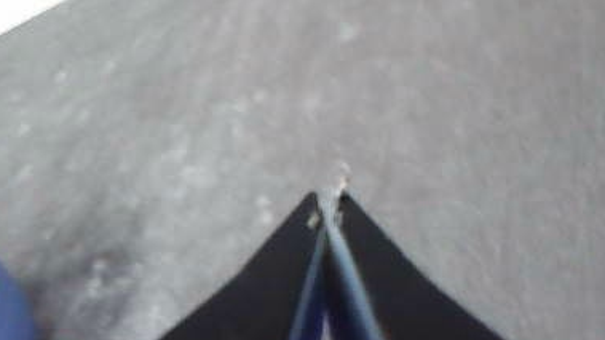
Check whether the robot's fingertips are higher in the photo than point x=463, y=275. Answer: Yes.
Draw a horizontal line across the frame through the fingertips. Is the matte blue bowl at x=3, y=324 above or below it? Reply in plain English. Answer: In the frame, the matte blue bowl at x=3, y=324 is below the fingertips.
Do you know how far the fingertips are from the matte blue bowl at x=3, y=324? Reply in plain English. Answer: 31.3 cm.
